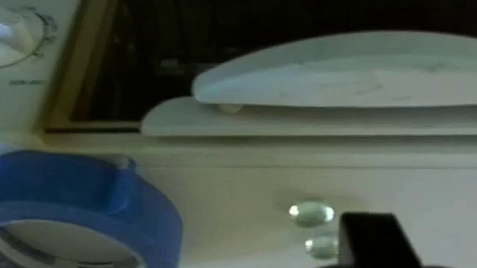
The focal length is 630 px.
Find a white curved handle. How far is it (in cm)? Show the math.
Pixel: (385, 72)
Edges: (386, 31), (386, 108)
Size in pixels = 108 − 31 = 77 px
Real size ≈ 2.8 cm
Depth = focal length × real size / size in pixels = 630 × 2.8 / 77 = 22.9 cm
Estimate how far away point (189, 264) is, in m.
0.340
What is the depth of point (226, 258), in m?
0.334
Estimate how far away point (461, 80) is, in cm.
22.9
